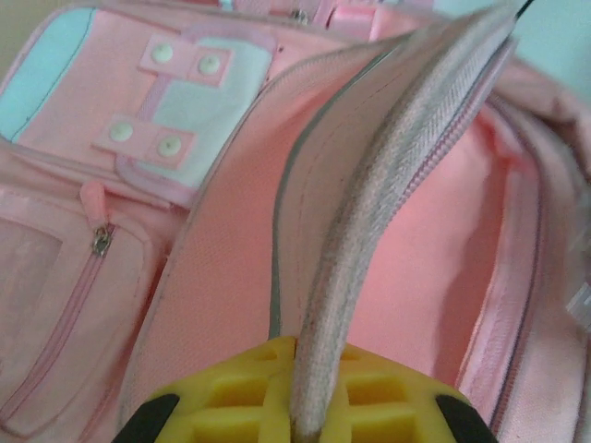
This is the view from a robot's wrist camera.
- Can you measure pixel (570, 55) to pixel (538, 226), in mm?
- It's about 168 mm.
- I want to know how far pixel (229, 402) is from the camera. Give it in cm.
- I'd estimate 7.2 cm.
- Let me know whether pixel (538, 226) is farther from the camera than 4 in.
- Yep.
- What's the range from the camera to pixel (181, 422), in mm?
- Somewhere near 57 mm.
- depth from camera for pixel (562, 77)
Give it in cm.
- Maybe 25.5 cm.
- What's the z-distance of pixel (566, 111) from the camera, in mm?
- 182 mm from the camera.
